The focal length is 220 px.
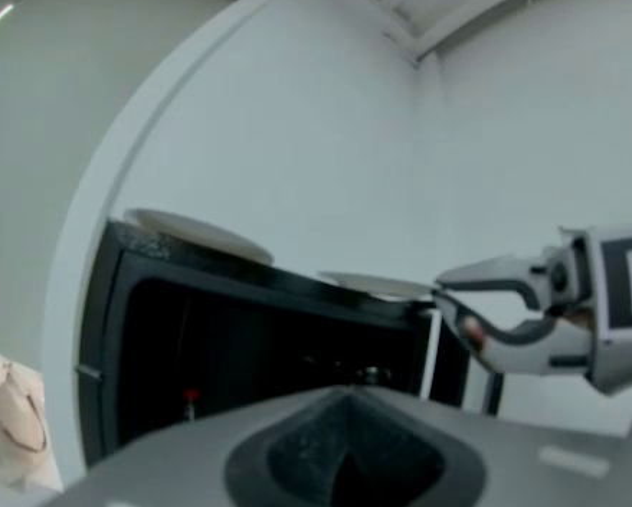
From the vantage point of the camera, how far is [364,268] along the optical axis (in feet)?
1.97

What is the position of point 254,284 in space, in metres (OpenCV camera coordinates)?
(-0.039, 0.019, 0.135)

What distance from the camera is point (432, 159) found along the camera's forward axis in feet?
2.75

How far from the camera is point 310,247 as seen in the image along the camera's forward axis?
54.6 cm

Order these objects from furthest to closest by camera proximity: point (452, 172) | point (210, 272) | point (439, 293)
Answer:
point (452, 172)
point (439, 293)
point (210, 272)

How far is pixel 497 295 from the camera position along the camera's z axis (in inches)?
18.91

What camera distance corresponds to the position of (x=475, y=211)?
61.3cm

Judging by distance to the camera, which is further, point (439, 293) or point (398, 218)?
point (398, 218)

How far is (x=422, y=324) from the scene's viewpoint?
0.662 feet

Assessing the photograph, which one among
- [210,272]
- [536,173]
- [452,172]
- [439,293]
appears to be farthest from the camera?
[452,172]

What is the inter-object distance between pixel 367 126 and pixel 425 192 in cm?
32.8

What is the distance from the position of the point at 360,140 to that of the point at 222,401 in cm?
80.7

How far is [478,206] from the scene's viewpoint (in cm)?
60.8

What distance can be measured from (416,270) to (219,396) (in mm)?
665

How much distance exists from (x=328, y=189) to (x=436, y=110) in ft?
2.79

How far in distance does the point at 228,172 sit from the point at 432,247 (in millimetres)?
696

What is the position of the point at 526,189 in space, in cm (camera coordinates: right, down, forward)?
(63.5, -22.3, 48.4)

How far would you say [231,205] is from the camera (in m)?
0.49

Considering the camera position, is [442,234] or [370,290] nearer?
[370,290]

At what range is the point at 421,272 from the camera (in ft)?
2.26

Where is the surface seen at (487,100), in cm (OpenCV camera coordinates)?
(71.0, -70.5, 68.4)

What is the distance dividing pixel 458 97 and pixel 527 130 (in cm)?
45.1
